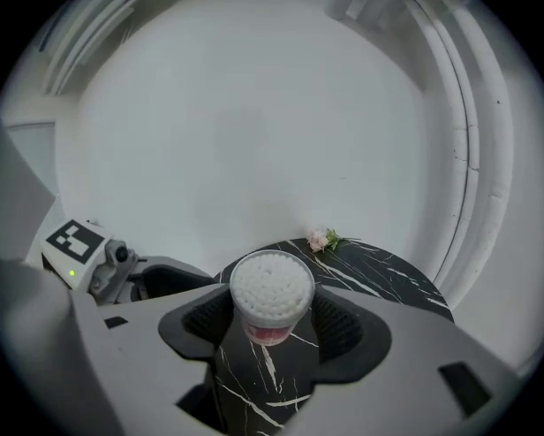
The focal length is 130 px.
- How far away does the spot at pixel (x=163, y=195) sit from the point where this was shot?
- 66.6 centimetres
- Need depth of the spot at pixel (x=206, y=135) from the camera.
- 55.2 centimetres
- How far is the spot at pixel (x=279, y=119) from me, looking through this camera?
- 52.3 centimetres
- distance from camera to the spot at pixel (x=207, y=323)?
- 6.1 centimetres
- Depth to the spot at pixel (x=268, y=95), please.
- 48.1 centimetres
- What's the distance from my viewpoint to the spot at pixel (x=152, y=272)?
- 12.8 centimetres
